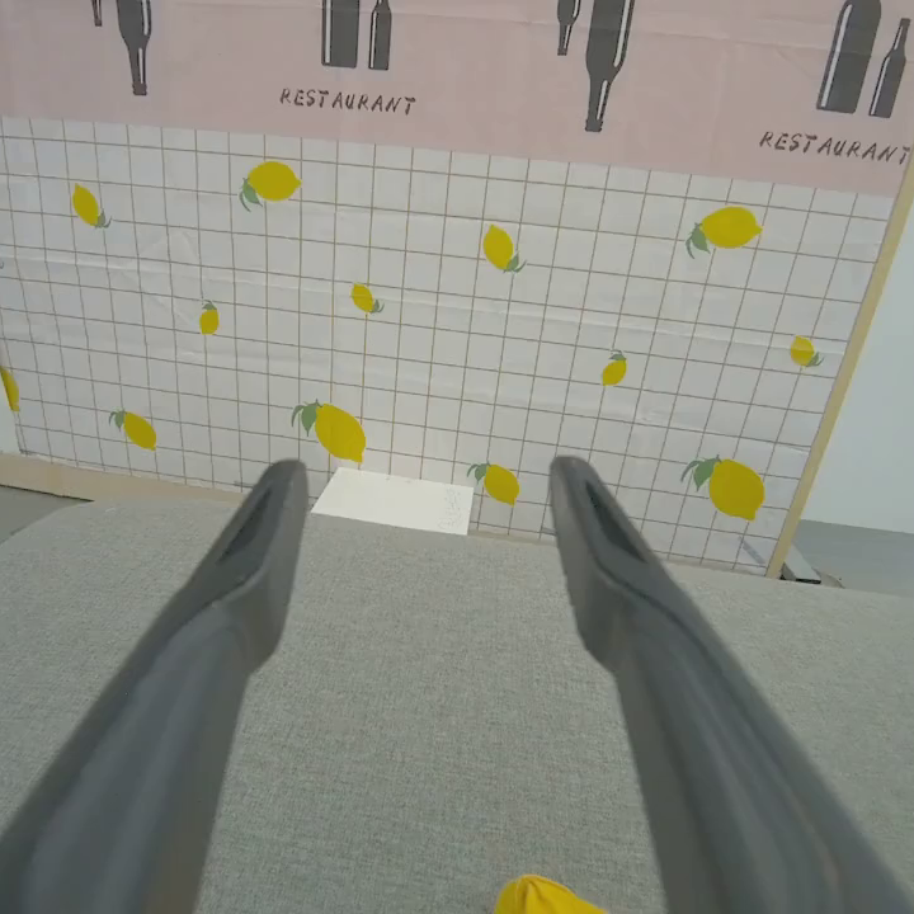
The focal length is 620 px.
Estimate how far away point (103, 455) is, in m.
1.056
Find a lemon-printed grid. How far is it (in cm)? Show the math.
Location: (458, 370)
Edges: (393, 471), (429, 150)
Span in the image = √((429 - 393)² + (471 - 150)²) = 323 px
Actual span ≈ 45.9 cm
Depth = focal length · actual span / span in the image = 620 · 45.9 / 323 = 88.1 cm
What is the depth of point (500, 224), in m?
0.806
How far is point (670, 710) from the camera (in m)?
0.065
